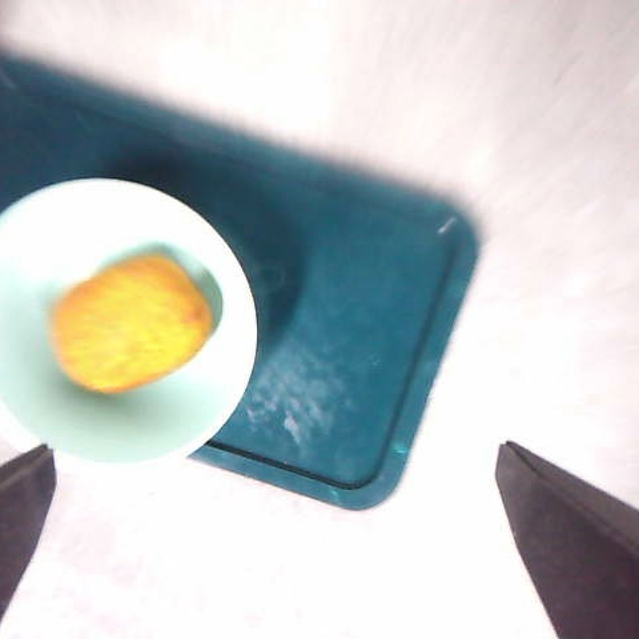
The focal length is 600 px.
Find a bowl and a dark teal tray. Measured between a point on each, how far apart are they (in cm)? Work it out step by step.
Bowl: pixel (76, 226), depth ~ 25.7 cm
Dark teal tray: pixel (358, 262), depth ~ 29.3 cm
Difference across the image ~ 12.6 cm
Depth difference = 29.3 - 25.7 = 3.6 cm
Total distance = sqrt(difference across the image**2 + depth difference**2) = sqrt(12.6**2 + 3.6**2) = 13.1 cm
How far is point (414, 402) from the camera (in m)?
0.299
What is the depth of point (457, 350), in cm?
30.1
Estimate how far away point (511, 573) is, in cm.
31.5
